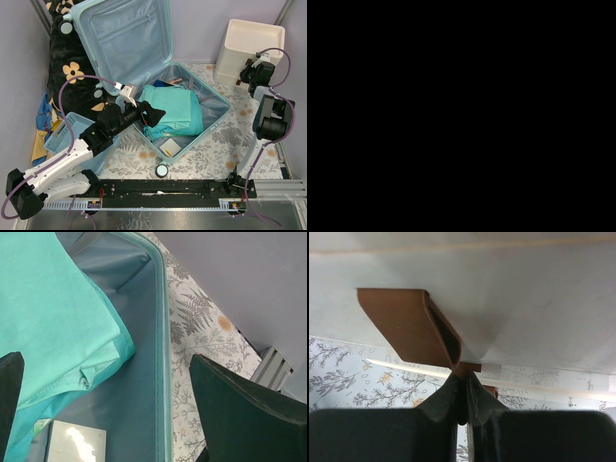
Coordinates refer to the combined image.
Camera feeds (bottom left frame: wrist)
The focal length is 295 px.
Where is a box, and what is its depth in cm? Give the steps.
Position in the image: (76, 453)
Edges: (47, 452), (105, 455)
Span in pixels = sqrt((105 - 47)**2 + (455 - 452)**2) = 58 px
Physical span ~ 7.5 cm
Distance from the camera = focal length * physical span / span in pixels = 295 * 7.5 / 58 = 38.1 cm
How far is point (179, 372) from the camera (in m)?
0.55
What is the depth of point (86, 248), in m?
0.50
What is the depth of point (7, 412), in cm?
12.6
